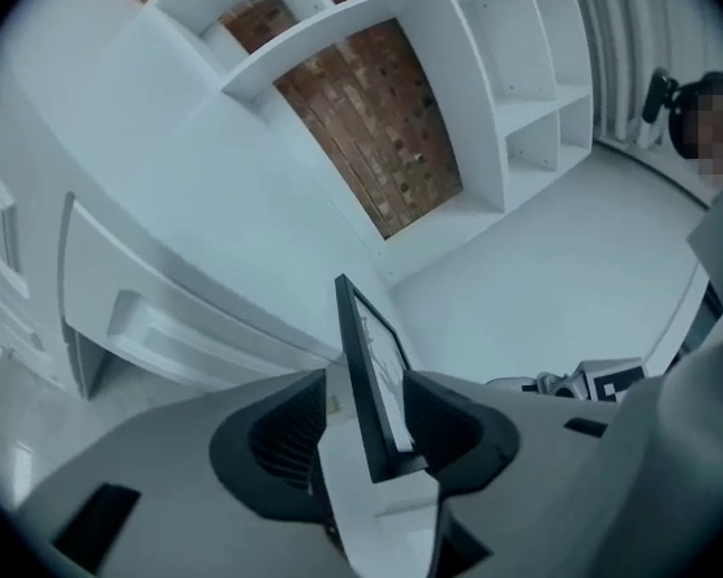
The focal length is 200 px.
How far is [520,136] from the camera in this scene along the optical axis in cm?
53.1

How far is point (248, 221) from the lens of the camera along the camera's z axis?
15.1 cm

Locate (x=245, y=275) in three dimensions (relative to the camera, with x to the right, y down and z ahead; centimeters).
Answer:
(-7.6, -0.8, 12.0)

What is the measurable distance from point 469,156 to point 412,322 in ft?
2.046

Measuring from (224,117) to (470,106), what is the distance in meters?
0.591

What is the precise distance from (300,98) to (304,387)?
0.743 meters

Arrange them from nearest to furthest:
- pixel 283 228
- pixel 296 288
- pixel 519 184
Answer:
1. pixel 296 288
2. pixel 283 228
3. pixel 519 184

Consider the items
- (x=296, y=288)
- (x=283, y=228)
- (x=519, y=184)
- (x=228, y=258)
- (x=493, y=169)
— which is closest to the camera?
(x=228, y=258)

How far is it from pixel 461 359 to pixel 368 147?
0.829 m

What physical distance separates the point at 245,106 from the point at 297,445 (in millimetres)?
582

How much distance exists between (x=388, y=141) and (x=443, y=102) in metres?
0.236

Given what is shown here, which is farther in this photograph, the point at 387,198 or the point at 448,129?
the point at 387,198

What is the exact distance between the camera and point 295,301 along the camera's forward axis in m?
0.160

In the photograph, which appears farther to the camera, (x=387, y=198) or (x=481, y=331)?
(x=387, y=198)

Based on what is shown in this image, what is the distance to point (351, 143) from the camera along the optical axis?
1.917ft

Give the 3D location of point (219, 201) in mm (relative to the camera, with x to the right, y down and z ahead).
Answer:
(-110, -65, 125)

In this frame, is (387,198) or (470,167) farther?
(387,198)

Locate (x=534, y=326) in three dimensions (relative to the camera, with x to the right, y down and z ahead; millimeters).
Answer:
(640, 153, 589)

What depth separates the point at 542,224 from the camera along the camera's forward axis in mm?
593

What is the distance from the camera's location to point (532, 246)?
0.599 m

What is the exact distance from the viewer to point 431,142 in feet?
2.068

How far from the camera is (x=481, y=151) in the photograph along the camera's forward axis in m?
0.472

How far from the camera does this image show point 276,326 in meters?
0.133
